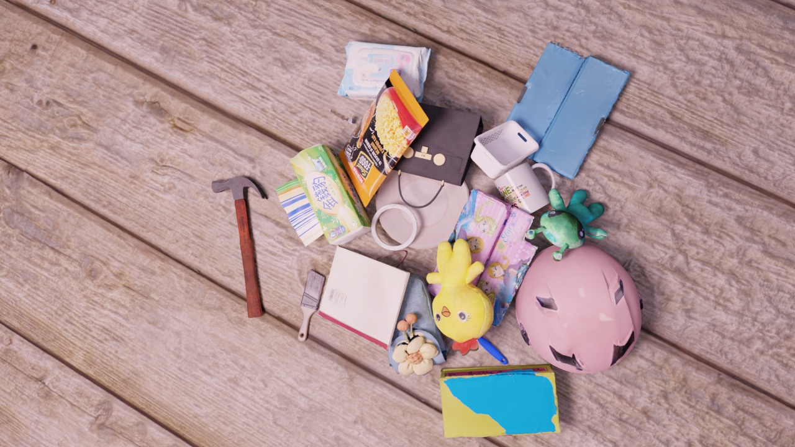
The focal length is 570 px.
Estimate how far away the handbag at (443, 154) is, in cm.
111.3
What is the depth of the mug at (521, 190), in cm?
109.9
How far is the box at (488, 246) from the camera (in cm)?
108.8
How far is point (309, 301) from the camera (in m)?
1.186
